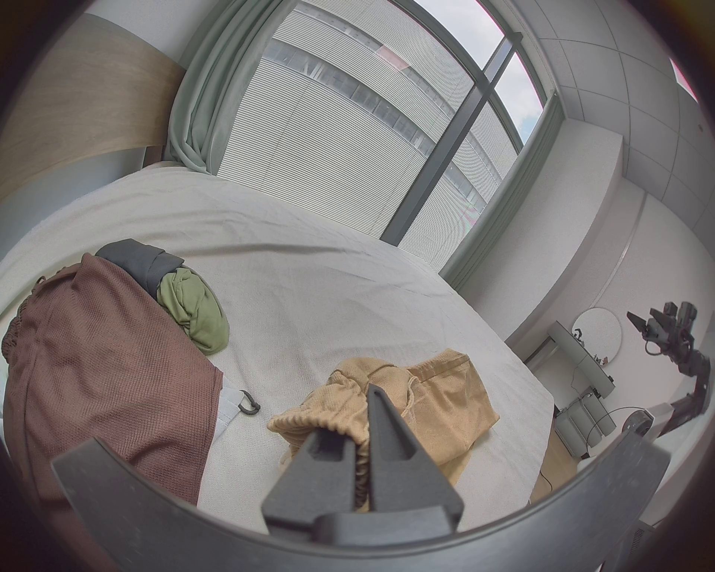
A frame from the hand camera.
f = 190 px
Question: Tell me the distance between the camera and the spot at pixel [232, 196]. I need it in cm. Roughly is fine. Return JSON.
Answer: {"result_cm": 66}

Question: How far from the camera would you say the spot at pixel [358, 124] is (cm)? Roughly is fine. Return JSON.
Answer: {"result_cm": 97}

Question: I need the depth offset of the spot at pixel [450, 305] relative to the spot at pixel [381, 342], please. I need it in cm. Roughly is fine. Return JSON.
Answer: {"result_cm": 53}

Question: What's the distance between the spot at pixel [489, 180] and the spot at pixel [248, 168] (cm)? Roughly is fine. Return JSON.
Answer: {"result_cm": 197}

